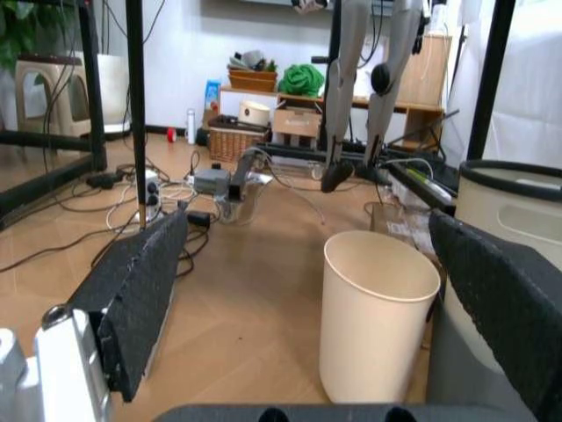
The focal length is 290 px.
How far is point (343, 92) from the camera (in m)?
1.10
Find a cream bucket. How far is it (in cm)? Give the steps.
Pixel: (373, 312)
Edge pixels: (321, 315), (425, 320)
Apparent span = sqrt((425 - 321)**2 + (320 - 315)**2) = 104 px
Actual span ~ 19.1 cm
Distance from the camera = focal length * actual span / apparent span = 290 * 19.1 / 104 = 53.3 cm
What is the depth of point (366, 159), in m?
1.34
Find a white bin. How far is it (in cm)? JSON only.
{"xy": [505, 206], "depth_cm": 37.4}
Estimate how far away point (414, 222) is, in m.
0.90
